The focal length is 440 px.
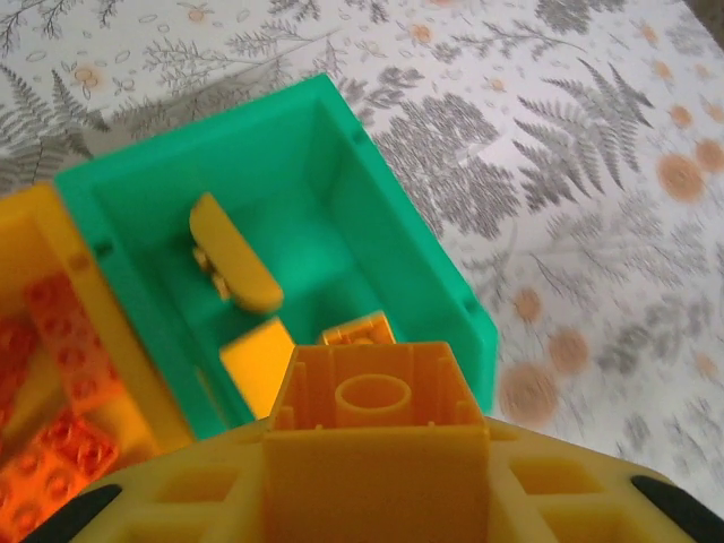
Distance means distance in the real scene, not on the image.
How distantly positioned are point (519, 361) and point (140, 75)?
11.33 inches

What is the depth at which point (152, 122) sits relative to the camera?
0.257 meters

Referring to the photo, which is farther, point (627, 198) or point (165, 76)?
point (627, 198)

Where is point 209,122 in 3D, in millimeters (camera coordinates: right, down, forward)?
(-64, -62, 181)

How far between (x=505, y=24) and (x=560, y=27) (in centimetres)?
5.0

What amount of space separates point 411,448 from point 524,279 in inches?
9.54

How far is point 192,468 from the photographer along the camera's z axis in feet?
0.232

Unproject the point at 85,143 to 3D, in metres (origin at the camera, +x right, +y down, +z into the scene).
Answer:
(-0.158, -0.073, 0.246)

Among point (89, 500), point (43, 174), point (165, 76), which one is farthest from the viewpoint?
point (165, 76)

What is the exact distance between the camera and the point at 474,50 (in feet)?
1.060

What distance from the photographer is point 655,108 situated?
1.140 ft

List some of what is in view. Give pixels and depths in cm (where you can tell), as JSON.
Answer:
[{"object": "yellow brick", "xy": [373, 413]}, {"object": "green bin", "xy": [341, 125], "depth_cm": 19.5}]

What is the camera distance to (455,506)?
6.4 cm

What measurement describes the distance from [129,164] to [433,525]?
0.166 meters

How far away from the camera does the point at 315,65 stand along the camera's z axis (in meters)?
0.291

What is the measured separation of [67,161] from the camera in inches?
9.51

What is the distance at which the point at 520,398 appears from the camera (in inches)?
10.35

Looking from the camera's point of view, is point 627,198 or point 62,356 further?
point 627,198
